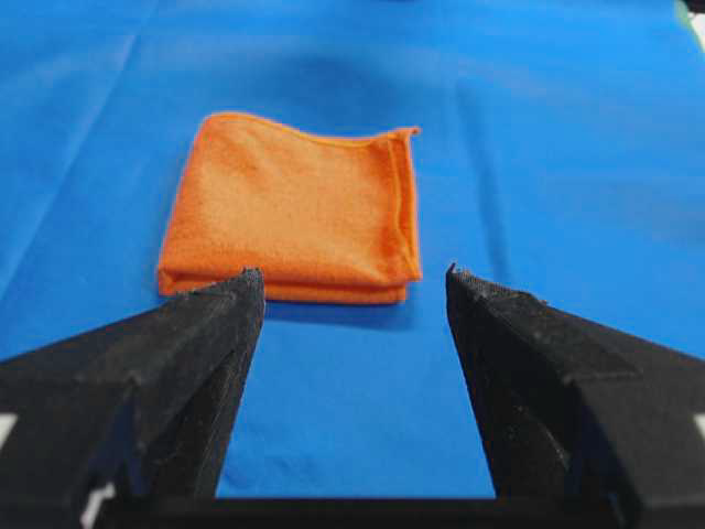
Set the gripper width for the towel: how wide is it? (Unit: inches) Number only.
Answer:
6
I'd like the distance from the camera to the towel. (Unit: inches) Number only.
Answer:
17
